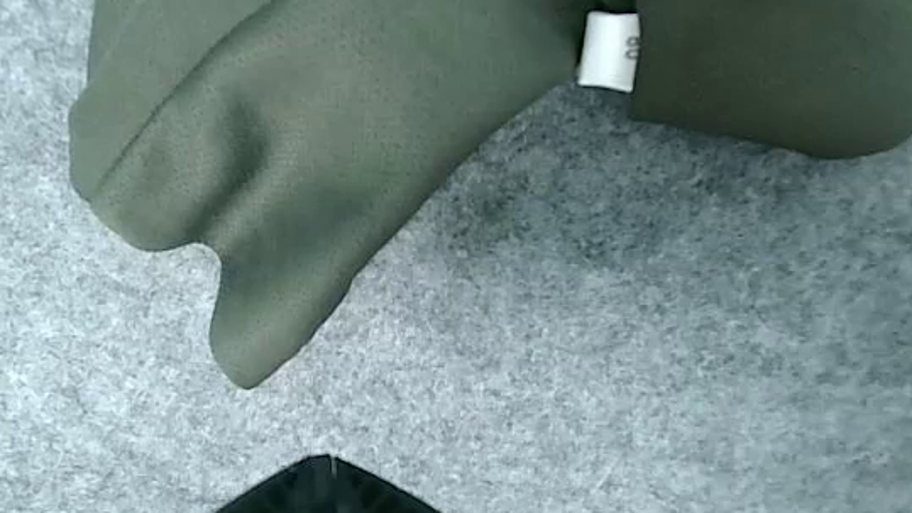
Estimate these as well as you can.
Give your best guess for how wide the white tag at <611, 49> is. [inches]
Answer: 0.4 inches.
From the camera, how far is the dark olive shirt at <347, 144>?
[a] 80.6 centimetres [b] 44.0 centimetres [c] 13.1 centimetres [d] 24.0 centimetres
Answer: c
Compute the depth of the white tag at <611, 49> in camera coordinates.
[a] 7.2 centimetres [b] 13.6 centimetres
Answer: b
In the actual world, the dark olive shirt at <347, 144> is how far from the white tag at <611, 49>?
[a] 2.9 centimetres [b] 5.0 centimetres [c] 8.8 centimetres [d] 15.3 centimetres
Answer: b
